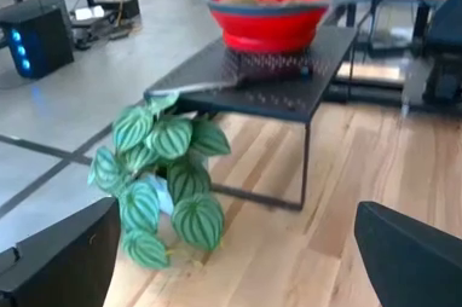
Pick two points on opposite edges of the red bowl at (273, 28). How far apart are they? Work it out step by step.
Real size ≈ 15.2 cm
Edges: (213, 15), (324, 15)
Size in the image = 324 - 213 = 111 px
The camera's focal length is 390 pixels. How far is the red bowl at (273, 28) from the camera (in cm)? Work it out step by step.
Depth = focal length * real size / size in the image = 390 * 15.2 / 111 = 53.4 cm
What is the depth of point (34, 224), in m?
1.855
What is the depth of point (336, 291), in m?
0.392
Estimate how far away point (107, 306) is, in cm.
40.3
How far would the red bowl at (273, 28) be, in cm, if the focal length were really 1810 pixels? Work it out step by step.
Depth = focal length * real size / size in the image = 1810 * 15.2 / 111 = 247.9 cm
